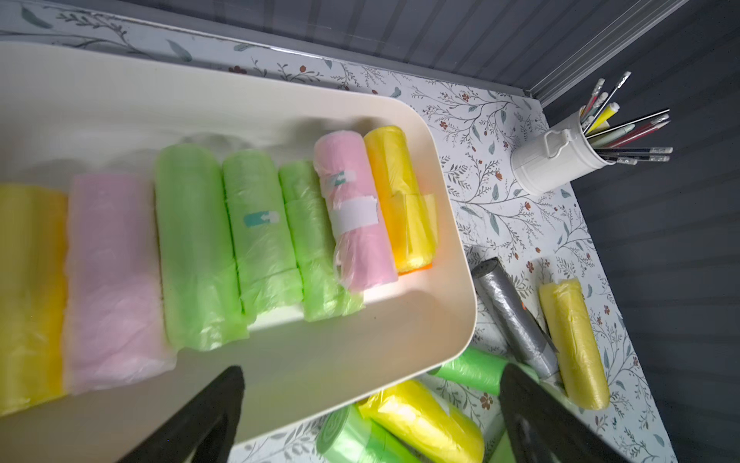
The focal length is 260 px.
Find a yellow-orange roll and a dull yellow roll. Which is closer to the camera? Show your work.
Yellow-orange roll: pixel (399, 192), depth ≈ 24.0 cm
Dull yellow roll: pixel (573, 345), depth ≈ 35.4 cm
Comparison: 24.0 < 35.4
Closer: yellow-orange roll
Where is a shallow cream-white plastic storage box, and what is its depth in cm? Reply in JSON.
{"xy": [360, 345], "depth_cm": 25.6}
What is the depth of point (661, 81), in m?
0.442
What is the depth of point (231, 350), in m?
0.223
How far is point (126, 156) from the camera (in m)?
0.227
